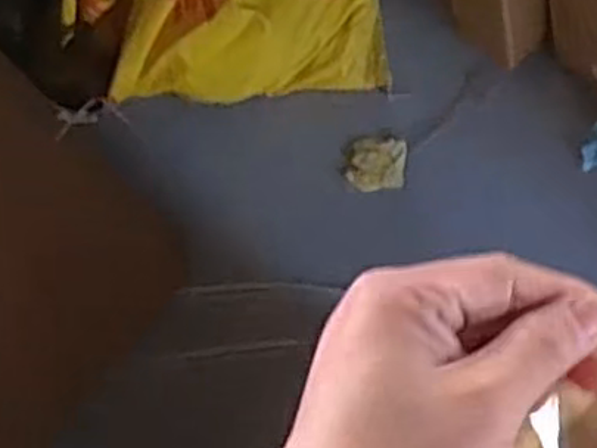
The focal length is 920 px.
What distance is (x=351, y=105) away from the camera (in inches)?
51.22

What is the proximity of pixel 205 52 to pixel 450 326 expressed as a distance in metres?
0.939

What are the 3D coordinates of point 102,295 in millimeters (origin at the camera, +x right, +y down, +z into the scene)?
(-249, 90, 1198)

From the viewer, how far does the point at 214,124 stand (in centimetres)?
125.1

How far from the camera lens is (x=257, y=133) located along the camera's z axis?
4.173ft

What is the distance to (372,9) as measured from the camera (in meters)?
1.288

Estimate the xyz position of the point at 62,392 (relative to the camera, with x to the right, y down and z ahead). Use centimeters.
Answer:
(-30.1, 21.5, 121.1)

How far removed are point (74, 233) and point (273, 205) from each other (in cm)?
27.7

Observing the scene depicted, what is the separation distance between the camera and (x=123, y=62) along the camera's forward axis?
1184 millimetres

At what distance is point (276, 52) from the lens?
121.5cm

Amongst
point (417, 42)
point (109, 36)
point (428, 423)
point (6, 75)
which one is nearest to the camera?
point (428, 423)

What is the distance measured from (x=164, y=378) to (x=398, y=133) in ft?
1.543

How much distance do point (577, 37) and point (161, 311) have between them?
26.65 inches

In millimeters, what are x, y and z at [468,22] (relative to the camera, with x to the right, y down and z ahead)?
(235, -279, 1250)

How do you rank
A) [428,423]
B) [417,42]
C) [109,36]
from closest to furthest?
[428,423] → [109,36] → [417,42]

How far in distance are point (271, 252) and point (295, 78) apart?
24.5 centimetres

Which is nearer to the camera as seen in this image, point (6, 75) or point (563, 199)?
point (6, 75)

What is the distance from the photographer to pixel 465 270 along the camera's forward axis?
0.289 metres

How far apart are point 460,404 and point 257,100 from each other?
40.72 inches

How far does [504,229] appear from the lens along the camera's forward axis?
1.285m

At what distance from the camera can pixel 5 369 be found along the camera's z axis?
1157 mm

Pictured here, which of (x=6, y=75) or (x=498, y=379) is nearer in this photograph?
(x=498, y=379)
